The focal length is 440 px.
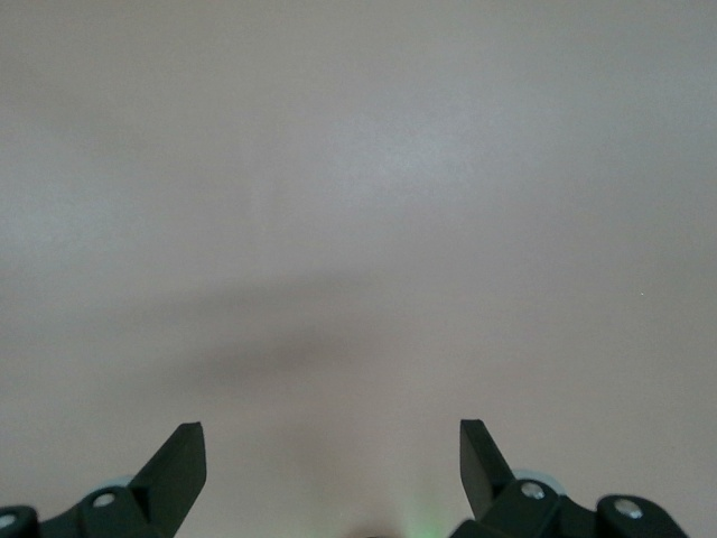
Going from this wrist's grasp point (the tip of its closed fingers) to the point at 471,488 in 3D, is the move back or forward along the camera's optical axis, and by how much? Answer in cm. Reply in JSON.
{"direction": "back", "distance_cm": 3.1}

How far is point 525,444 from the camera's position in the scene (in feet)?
2.27

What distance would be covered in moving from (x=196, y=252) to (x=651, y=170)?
68.3 centimetres

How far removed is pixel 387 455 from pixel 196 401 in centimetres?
31.4

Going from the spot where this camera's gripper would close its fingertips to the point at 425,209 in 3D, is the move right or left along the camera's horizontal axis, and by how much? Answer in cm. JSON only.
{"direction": "right", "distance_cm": 10.5}

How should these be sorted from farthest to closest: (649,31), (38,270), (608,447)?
(608,447) → (38,270) → (649,31)

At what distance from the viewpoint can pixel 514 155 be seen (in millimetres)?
628

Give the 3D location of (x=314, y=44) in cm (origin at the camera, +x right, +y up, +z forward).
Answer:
(-6.6, 31.8, 60.4)

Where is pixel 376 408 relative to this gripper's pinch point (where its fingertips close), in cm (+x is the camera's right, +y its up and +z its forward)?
(3.5, -15.7, 51.9)

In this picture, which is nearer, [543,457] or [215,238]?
[215,238]

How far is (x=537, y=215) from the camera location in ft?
2.10

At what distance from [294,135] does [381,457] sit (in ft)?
1.70

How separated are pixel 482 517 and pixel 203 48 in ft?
2.22

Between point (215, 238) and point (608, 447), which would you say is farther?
point (608, 447)

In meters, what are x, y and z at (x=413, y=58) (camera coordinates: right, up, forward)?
(0.074, 0.299, 0.608)

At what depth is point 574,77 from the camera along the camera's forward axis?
0.61 meters

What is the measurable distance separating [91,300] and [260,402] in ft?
0.99

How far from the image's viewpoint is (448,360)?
672mm

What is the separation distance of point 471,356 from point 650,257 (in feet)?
1.01

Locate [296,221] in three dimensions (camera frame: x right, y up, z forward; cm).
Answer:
(-9.6, 7.3, 64.0)

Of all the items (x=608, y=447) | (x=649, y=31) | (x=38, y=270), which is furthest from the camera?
(x=608, y=447)

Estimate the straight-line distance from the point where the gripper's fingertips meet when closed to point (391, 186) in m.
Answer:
0.51

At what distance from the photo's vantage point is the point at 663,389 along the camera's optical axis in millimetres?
682

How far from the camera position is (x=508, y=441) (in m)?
0.69

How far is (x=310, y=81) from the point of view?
612 millimetres

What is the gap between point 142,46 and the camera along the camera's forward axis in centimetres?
60.3
